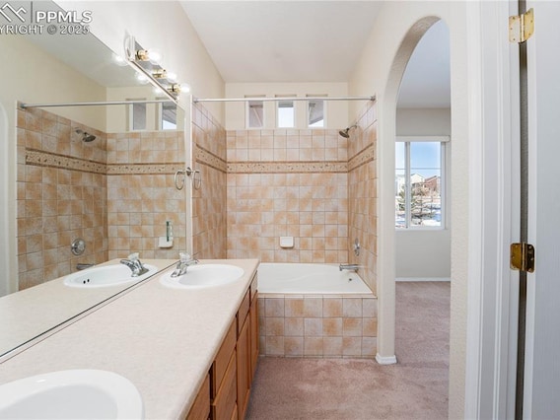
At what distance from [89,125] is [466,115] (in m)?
1.52

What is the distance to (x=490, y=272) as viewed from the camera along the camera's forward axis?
36.9 inches

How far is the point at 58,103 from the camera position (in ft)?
3.25

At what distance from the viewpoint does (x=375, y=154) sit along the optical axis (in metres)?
2.30

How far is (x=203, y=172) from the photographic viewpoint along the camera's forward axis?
2.58m

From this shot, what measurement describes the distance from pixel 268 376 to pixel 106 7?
95.6 inches

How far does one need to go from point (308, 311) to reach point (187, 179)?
146cm

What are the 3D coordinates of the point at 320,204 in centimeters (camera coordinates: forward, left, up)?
(353, -53, 7)

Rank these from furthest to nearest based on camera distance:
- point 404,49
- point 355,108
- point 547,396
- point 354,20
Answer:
point 355,108
point 354,20
point 404,49
point 547,396

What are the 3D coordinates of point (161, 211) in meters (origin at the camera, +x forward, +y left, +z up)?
(1.76, 0.76, -0.01)

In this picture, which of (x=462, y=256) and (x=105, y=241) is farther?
(x=105, y=241)

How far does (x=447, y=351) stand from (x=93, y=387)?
264cm

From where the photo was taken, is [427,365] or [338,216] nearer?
[427,365]

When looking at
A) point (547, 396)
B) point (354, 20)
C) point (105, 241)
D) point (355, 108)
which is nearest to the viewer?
point (547, 396)

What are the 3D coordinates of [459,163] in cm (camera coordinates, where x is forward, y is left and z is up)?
(110, -73, 19)

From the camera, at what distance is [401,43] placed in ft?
5.82

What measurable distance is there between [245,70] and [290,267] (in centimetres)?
242

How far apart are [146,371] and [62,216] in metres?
0.70

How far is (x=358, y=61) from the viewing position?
9.56 ft

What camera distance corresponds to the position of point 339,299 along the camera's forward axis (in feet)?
7.50

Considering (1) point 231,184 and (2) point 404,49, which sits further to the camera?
(1) point 231,184

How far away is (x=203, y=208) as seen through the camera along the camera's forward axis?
258 centimetres

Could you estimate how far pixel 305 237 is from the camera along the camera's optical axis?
11.6 ft
